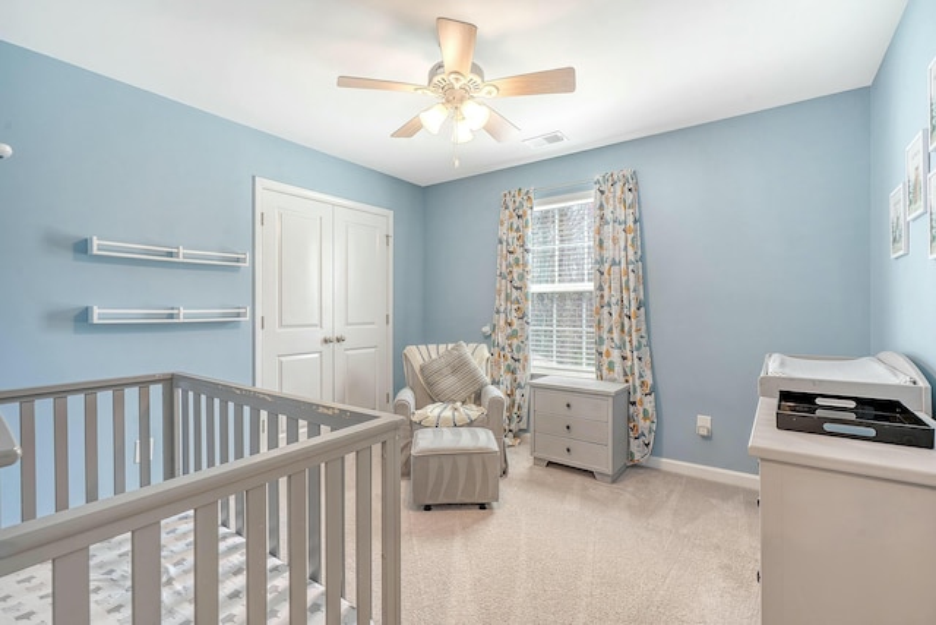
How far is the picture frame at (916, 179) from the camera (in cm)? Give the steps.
Endpoints: (916, 134), (916, 217)
Real size ≈ 31.1 cm
Size in pixels = 217 − 134 = 83 px
Focal length ≈ 430 px
Depth = focal length × real size ÷ size in pixels = 430 × 31.1 ÷ 83 = 161.1 cm
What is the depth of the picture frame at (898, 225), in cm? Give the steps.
Endpoints: (897, 185), (899, 257)
Real size ≈ 30.8 cm
Size in pixels = √((899 − 897)² + (257 − 185)²) = 72 px
Depth = focal length × real size ÷ size in pixels = 430 × 30.8 ÷ 72 = 183.9 cm
